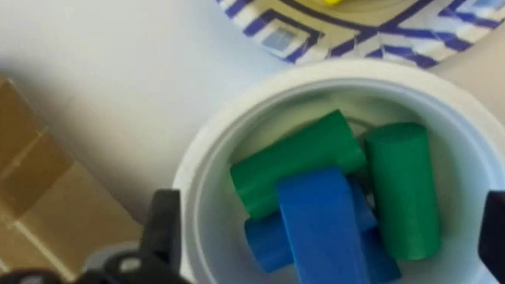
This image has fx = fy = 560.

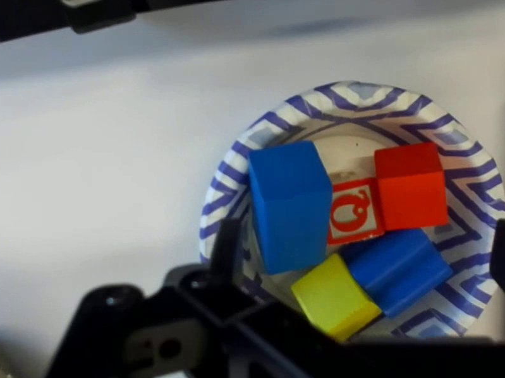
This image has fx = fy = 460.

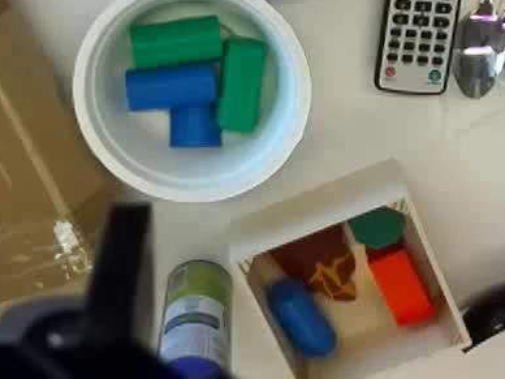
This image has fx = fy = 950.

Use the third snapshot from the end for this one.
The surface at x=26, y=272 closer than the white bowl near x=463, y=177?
Yep.

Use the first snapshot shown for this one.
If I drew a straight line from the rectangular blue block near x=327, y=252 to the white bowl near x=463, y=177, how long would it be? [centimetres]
7.4

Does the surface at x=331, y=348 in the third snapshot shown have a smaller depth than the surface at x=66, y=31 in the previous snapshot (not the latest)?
Nope.

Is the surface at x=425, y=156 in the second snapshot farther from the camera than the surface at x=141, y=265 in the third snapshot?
Yep.

